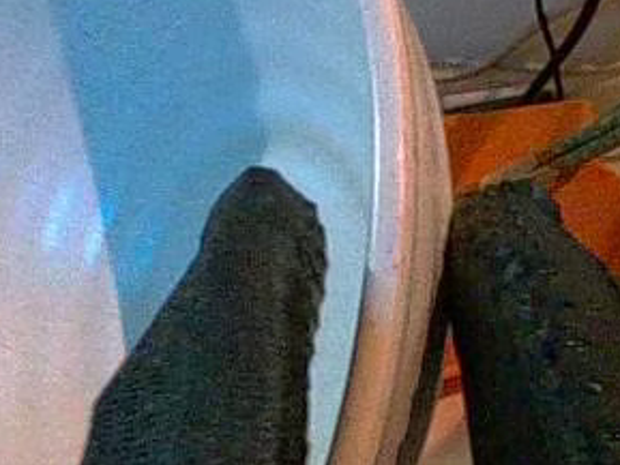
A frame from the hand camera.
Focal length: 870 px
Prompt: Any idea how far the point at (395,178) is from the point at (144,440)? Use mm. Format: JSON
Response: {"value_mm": 35}

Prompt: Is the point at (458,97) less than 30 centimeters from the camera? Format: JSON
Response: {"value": false}

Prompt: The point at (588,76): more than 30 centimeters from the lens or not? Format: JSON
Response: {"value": true}

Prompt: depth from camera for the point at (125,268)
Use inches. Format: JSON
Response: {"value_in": 8}

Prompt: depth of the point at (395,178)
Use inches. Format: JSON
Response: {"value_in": 3}

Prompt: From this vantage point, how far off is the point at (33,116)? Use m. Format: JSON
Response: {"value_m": 0.20}

